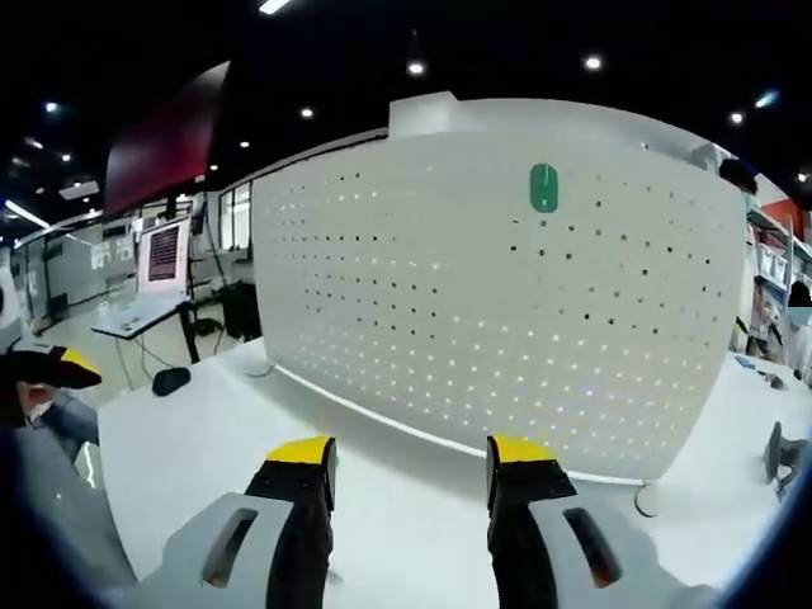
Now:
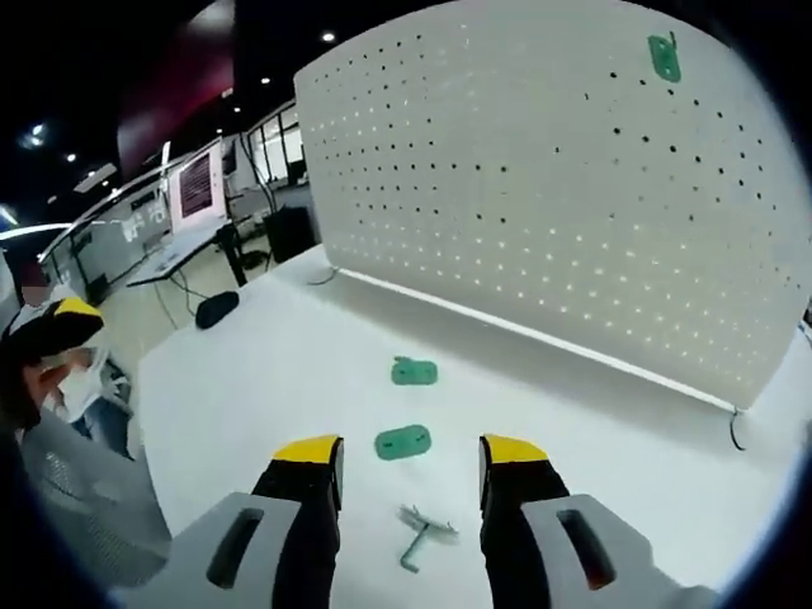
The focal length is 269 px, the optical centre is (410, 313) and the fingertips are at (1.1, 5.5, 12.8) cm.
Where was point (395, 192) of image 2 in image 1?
[329, 301]
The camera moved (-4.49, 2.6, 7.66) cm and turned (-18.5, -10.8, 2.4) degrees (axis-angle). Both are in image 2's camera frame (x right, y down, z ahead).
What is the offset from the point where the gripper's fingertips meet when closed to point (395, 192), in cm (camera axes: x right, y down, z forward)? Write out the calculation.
In image 1: (329, 301)
Lens distortion: too large to triangulate
Depth ≈ 29.9 cm
Right of the camera ≈ -1.8 cm
Down from the camera ≈ -14.7 cm
Offset = (right, down, depth) - fingertips = (-1.8, -14.7, 29.9) - (1.1, 5.5, 12.8) = (-2.9, -20.2, 17.1) cm
Would closing now pinch that exact spot? no
